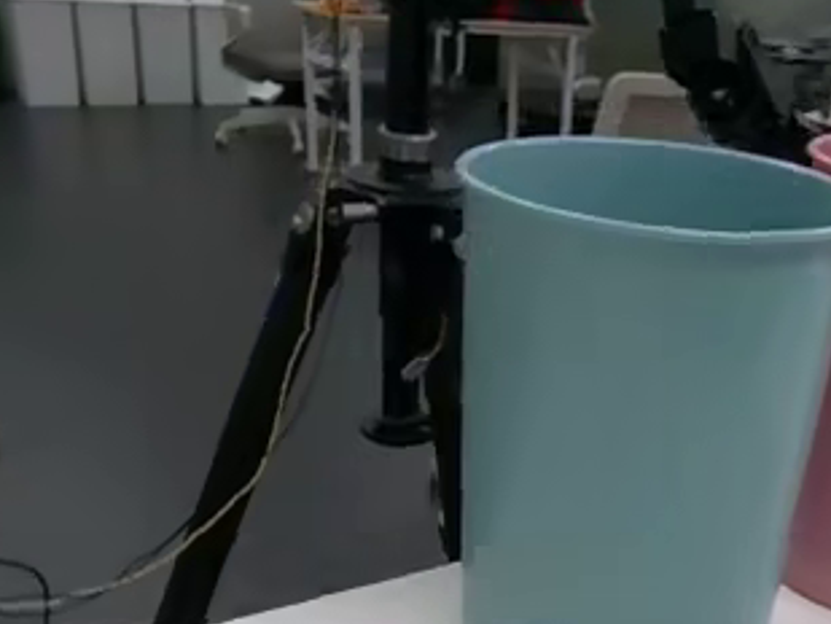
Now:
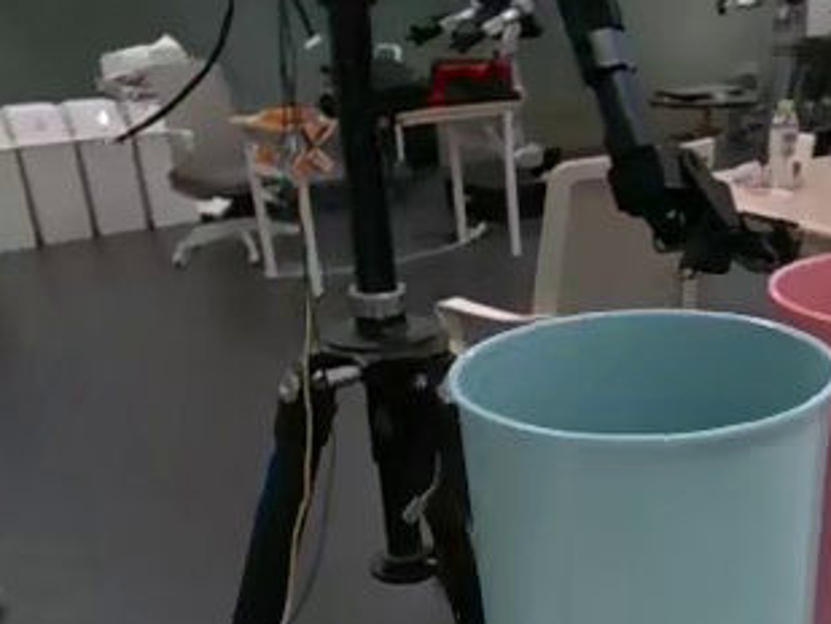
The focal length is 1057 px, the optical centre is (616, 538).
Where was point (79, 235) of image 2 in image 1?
[124, 101]
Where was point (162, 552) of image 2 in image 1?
[163, 420]
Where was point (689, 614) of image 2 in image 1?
[673, 434]
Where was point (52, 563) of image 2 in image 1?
[52, 414]
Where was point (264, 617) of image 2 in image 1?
[246, 453]
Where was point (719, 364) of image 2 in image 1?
[744, 208]
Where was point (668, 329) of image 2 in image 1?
[697, 164]
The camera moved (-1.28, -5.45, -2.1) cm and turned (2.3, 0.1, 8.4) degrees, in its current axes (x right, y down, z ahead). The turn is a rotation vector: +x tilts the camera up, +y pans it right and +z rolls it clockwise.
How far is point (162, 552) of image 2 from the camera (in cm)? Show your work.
Same point in image 1: (163, 420)
Lens distortion: small
Corrected for the turn = (163, 420) rotated by (-2.3, -0.1, -8.4) degrees = (153, 530)
Parallax in y = 530 - 552 = -22 px
Pixels from centre = 530 - 538 = -8 px
Depth = (focal length * move down - pixels from centre * move ahead) / parallax = (1057 * (-5.45) - (-8) * (-2.1)) / (-22) = (-5760.65 - 16.8) / (-22) = -5777.45 / (-22) = 262.6 cm
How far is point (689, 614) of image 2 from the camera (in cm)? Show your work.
Same point in image 1: (673, 434)
Lens distortion: small
Corrected for the turn = (673, 434) rotated by (-2.3, -0.1, -8.4) degrees = (658, 470)
Parallax in y = 470 - 614 = -144 px
Pixels from centre = 470 - 538 = -68 px
Depth = (focal length * move down - pixels from centre * move ahead) / parallax = (1057 * (-5.45) - (-68) * (-2.1)) / (-144) = (-5760.65 - 142.8) / (-144) = -5903.45 / (-144) = 41.0 cm
